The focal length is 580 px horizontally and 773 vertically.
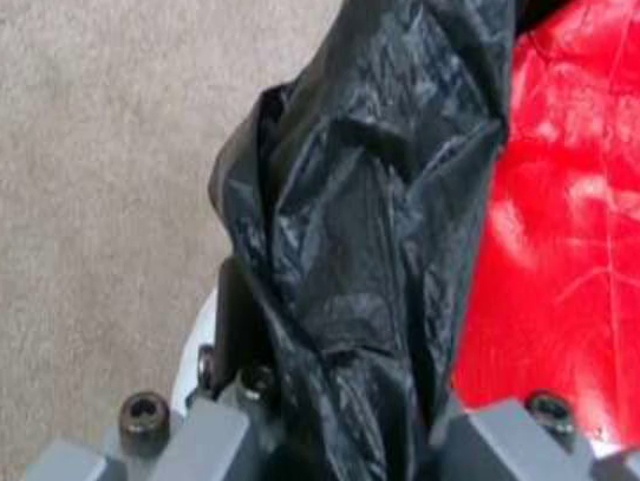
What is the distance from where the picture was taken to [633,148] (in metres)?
0.145

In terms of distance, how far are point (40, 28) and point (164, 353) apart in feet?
0.786

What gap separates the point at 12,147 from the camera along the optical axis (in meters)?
0.440

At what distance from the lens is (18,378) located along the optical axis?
0.403m

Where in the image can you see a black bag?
[383, 176]

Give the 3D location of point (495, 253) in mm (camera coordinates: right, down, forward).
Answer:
(41, 2, 141)

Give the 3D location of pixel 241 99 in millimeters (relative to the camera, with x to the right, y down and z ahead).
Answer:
(-79, -105, 572)

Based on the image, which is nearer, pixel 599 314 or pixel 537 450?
pixel 537 450

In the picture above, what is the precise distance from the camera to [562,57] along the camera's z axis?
0.150 metres

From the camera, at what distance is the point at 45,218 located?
0.441 m

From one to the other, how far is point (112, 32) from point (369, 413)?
19.79 inches

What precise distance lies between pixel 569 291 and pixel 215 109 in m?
0.458

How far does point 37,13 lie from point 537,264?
47.8 cm

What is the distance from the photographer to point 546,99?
150mm

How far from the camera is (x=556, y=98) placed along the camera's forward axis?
149 mm

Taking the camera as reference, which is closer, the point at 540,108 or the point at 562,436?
the point at 562,436

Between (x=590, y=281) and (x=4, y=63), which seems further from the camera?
(x=4, y=63)

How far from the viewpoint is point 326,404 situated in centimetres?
8.2
